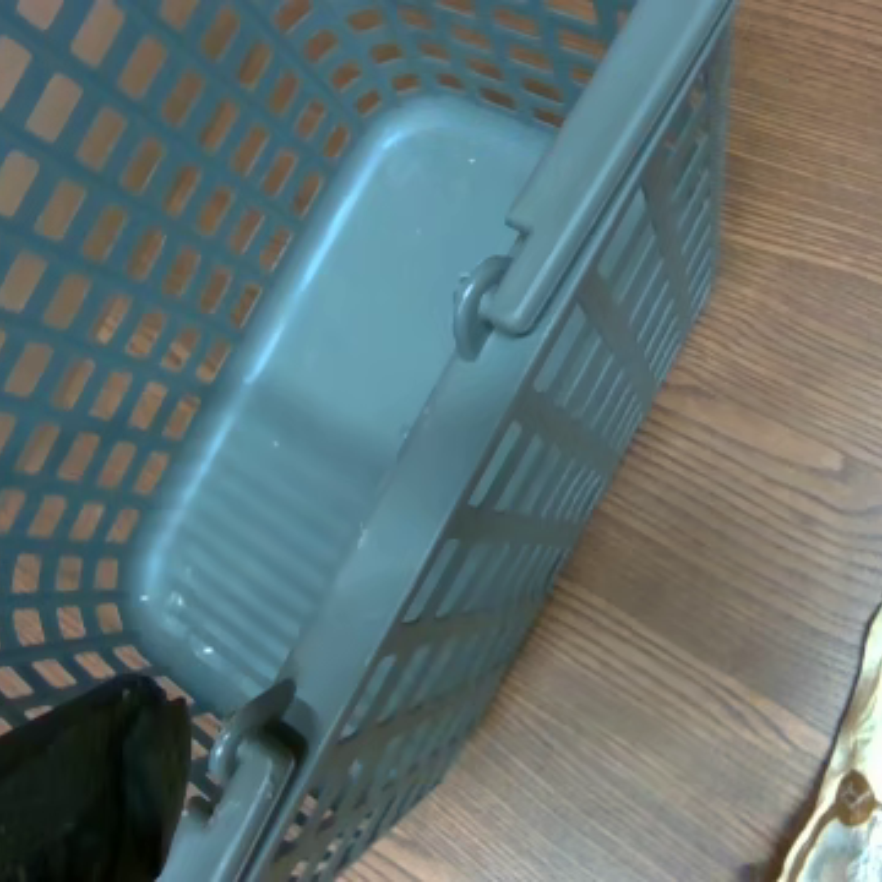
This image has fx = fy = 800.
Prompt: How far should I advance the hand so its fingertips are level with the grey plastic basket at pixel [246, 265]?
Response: 0.366 meters from the fingertips.

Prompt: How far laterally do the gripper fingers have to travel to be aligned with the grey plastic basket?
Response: My estimate is 0.171 meters left.

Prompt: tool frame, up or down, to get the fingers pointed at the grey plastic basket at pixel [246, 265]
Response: The gripper should go down.

